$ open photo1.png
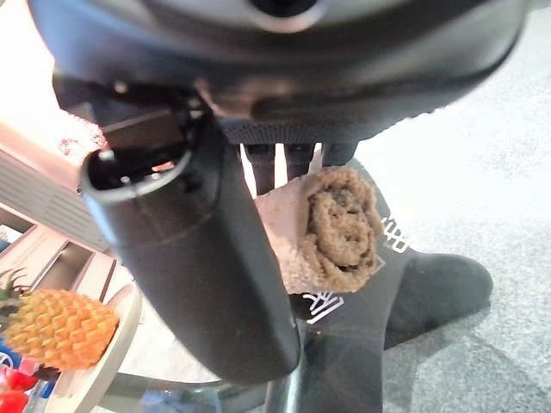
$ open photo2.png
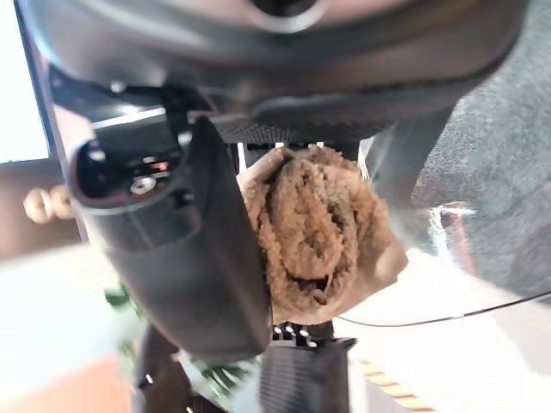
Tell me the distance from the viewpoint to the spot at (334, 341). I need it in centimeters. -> 17.2 centimeters.
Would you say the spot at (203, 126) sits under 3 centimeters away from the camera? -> No.
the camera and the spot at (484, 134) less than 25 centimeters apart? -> No.
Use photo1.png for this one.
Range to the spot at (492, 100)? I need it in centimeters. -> 61.9 centimeters.
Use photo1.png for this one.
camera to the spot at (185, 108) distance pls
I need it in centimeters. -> 6.2 centimeters.
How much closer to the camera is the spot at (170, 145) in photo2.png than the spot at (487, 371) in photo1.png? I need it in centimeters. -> 28.4 centimeters.
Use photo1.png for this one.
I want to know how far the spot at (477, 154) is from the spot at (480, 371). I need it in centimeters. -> 43.6 centimeters.
